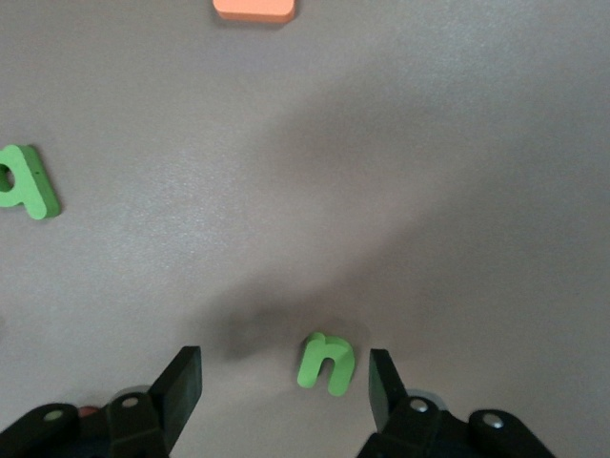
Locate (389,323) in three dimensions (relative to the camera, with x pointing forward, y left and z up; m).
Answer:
(0.169, -0.037, -0.041)

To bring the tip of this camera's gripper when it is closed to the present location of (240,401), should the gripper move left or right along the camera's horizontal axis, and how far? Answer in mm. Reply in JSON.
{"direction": "left", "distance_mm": 22}

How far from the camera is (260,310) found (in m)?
0.168

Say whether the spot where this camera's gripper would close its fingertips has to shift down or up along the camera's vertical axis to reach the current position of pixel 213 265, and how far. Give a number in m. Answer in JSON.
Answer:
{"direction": "up", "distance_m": 0.048}

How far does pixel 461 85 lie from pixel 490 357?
122 mm

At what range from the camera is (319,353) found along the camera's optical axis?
164mm

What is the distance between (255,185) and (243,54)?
0.054 m

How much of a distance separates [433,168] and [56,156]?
163mm

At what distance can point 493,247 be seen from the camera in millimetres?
163

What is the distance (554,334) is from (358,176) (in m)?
0.116

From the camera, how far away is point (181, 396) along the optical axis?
13.2 centimetres

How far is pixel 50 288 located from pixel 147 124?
8.8 cm

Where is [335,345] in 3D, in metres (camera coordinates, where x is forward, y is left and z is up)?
(0.163, -0.012, -0.050)

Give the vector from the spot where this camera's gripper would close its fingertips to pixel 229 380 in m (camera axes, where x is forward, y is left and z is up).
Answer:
(0.010, 0.027, -0.007)

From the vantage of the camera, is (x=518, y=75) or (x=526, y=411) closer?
(x=518, y=75)

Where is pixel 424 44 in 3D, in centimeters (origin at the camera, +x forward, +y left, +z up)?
(15.0, -4.8, 7.7)

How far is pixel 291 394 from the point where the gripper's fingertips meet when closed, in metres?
0.018

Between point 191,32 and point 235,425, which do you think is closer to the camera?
point 191,32

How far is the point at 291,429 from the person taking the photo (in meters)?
0.178

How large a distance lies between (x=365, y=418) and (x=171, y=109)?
16.6cm

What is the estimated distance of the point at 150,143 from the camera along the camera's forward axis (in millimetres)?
158

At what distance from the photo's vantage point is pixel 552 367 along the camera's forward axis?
17.1 cm

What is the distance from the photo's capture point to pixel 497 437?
0.095 meters

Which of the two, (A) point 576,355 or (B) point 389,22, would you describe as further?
(A) point 576,355

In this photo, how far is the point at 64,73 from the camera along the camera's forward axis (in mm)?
154
